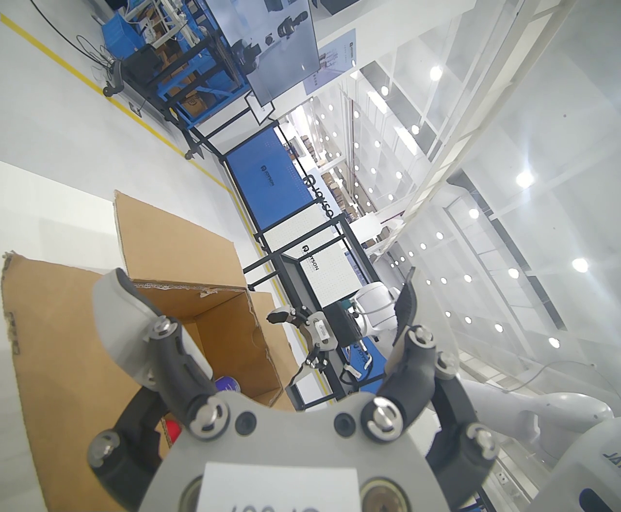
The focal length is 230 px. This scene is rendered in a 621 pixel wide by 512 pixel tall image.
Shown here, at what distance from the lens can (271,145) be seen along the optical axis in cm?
353.1

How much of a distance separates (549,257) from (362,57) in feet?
15.08

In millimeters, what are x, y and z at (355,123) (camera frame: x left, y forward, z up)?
(-1314, 5117, 3065)

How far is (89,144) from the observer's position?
4.382ft

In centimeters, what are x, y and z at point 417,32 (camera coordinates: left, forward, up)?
(-177.4, 314.8, 334.1)

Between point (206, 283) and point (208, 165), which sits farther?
point (208, 165)

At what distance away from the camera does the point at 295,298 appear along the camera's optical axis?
1.02m

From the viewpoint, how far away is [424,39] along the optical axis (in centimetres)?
346.8

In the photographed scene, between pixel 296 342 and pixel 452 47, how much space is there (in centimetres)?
508.3

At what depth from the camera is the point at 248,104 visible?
108.28 inches

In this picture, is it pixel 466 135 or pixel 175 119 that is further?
pixel 466 135

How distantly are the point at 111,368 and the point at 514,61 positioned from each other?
17.183ft

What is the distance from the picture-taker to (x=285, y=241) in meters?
3.33

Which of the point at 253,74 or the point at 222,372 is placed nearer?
the point at 222,372

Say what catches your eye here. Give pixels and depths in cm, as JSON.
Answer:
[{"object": "box", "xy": [57, 340], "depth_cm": 15.1}]

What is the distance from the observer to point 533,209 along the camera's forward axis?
378.0 cm

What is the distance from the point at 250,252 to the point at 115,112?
6.042ft

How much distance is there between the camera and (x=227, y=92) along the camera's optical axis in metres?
2.81
